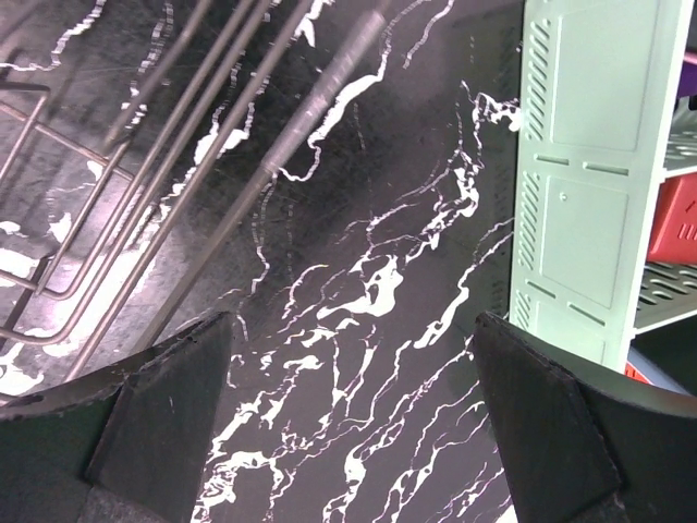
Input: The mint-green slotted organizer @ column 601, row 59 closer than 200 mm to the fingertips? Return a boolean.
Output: True
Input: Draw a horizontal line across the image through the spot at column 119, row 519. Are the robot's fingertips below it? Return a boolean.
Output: False
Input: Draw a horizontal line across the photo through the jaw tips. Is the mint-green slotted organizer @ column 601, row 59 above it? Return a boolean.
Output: True
